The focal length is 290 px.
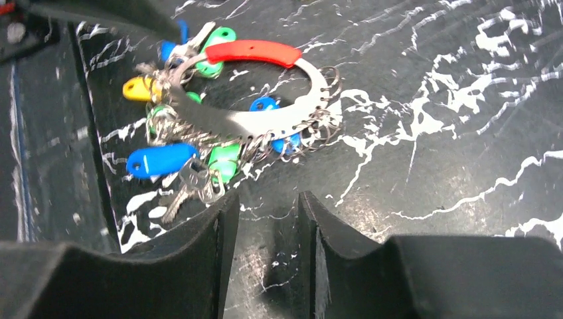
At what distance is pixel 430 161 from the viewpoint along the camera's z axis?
0.196 metres

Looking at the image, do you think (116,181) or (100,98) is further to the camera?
(100,98)

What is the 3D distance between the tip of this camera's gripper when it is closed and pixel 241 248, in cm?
6.7

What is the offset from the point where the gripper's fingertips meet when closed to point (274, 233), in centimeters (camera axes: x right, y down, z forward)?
(0.3, 3.1, 4.8)

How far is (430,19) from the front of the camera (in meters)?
0.229

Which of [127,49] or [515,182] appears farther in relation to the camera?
[127,49]

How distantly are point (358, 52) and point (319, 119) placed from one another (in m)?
0.067

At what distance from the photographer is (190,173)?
0.218 metres

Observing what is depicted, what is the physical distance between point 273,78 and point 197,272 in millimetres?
186

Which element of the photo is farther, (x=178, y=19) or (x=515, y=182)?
(x=178, y=19)

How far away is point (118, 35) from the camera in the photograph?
276 millimetres

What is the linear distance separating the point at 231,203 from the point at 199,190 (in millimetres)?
92

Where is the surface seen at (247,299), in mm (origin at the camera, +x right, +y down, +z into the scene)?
(-23, 90, 188)

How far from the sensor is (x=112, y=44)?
0.274 meters

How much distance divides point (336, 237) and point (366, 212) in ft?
0.385

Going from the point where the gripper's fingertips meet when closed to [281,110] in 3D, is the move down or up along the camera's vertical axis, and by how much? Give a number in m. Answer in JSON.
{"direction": "up", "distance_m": 0.056}

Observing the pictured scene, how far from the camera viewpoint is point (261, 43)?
236 mm

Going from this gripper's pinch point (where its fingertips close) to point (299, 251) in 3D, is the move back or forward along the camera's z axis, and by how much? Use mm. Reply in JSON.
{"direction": "forward", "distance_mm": 42}

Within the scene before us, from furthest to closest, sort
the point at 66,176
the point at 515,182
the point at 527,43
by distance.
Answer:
the point at 66,176 → the point at 527,43 → the point at 515,182

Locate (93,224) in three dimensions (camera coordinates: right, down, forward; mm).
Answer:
(-147, 48, 224)

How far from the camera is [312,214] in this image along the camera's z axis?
10.5 centimetres

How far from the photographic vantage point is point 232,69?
0.244m

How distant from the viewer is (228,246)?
125mm

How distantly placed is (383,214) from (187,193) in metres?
0.141

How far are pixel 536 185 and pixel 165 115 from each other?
0.877ft

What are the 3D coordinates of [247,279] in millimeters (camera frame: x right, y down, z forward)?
(-23, 78, 191)

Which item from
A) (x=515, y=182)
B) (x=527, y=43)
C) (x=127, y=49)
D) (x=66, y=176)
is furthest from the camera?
(x=127, y=49)
